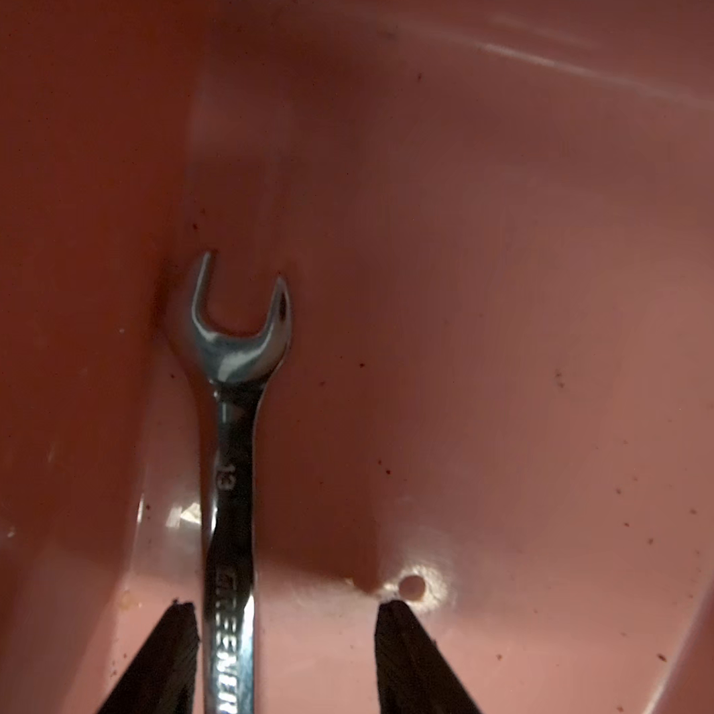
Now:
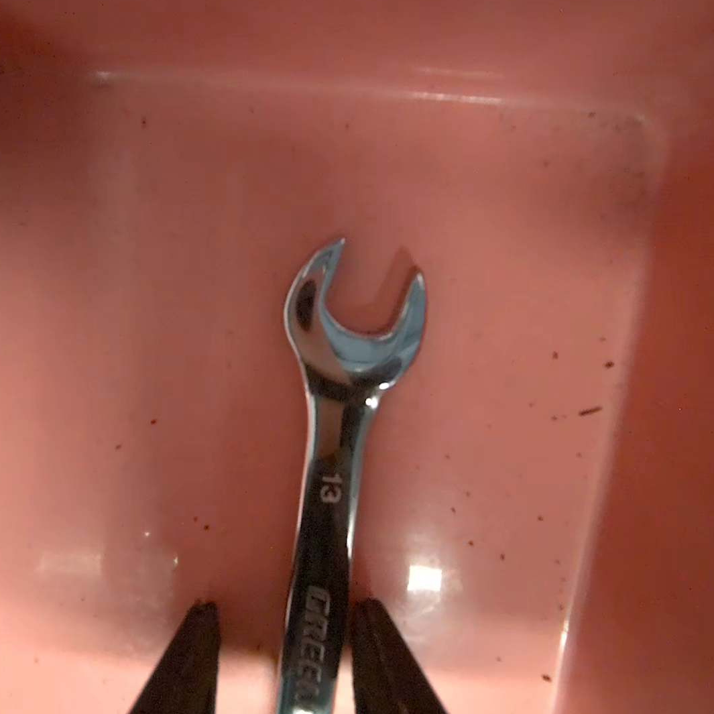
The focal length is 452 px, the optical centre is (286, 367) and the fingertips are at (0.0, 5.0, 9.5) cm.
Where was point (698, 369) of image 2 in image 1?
out of view
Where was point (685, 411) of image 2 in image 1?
out of view
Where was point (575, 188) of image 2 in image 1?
out of view
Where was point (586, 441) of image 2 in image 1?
out of view
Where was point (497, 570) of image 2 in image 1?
[643, 553]
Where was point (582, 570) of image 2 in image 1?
out of view
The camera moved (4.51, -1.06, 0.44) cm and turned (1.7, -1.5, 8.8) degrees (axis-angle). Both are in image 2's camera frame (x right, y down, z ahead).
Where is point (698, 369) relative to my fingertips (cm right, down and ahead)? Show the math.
In image 1: out of view, so can't triangulate
Depth by eye ~ 7.7 cm
Right of the camera = (x - centre x) * depth / focal length = (698 - 286) * 7.7 / 452 = 7.0 cm
Down from the camera = (y - centre y) * depth / focal length = (369 - 367) * 7.7 / 452 = 0.0 cm
Offset = (right, down, depth) - fingertips = (7.0, 0.0, 7.7) - (0.0, 5.0, 9.5) = (7.0, -5.0, -1.8) cm
Would closing now pinch that exact spot? no
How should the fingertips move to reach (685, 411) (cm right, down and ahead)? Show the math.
In image 1: out of view, so can't triangulate
Depth by eye ~ 7.8 cm
Right of the camera = (x - centre x) * depth / focal length = (685 - 286) * 7.8 / 452 = 6.9 cm
Down from the camera = (y - centre y) * depth / focal length = (411 - 367) * 7.8 / 452 = 0.8 cm
Offset = (right, down, depth) - fingertips = (6.9, 0.8, 7.8) - (0.0, 5.0, 9.5) = (6.9, -4.2, -1.7) cm
Would closing now pinch that exact spot? no
